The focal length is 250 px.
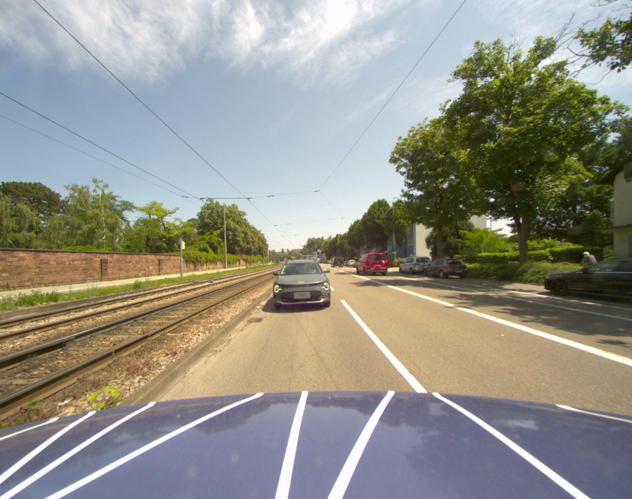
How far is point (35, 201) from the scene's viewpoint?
144ft

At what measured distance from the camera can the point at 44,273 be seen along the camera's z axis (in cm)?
1325

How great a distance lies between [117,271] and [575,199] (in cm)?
4511

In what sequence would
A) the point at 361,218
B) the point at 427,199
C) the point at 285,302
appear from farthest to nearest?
1. the point at 361,218
2. the point at 427,199
3. the point at 285,302

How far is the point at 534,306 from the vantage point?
8623 millimetres

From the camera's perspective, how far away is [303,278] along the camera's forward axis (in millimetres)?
8580

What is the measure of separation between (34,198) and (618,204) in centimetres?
7510

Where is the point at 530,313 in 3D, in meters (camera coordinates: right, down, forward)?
(5.95, 1.82, 7.29)

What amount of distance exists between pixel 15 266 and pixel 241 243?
1964 inches

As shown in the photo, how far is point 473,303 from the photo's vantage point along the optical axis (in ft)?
28.9

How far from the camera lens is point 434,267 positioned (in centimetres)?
2034

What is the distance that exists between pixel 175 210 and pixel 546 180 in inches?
2214

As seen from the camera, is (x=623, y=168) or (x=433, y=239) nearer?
(x=623, y=168)

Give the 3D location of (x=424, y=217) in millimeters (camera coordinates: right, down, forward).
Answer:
(9744, -2801, 23720)

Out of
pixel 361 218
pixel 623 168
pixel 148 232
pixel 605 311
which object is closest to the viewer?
pixel 605 311

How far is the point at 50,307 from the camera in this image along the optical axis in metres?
8.09

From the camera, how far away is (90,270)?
16.2 meters

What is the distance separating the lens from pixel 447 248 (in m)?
30.7

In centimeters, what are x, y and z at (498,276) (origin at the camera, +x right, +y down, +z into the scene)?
(1174, 182, 1693)

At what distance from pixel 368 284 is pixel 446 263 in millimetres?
7269

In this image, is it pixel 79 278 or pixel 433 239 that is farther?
pixel 433 239

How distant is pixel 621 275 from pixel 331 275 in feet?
57.7

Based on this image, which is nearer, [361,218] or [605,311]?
[605,311]
